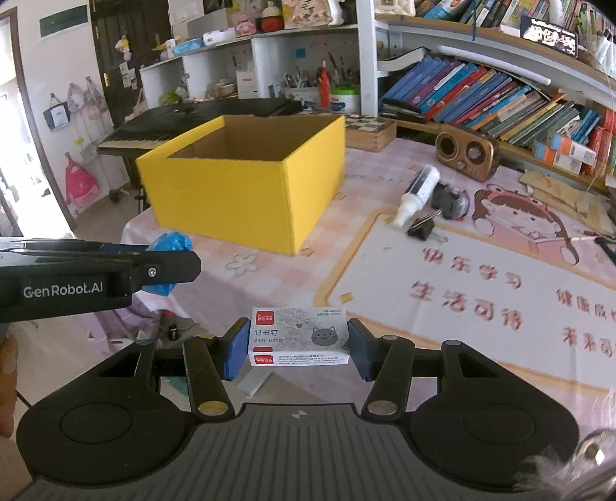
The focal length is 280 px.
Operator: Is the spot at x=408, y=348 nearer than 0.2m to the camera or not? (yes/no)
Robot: Yes.
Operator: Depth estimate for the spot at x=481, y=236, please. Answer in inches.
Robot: 13.6in.
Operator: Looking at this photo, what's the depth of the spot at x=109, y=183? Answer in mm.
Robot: 2175mm.
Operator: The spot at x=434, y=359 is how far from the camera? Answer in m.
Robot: 0.081m.
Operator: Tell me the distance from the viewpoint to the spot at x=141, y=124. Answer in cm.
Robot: 101.5cm.
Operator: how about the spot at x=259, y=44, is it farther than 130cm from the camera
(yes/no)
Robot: No.
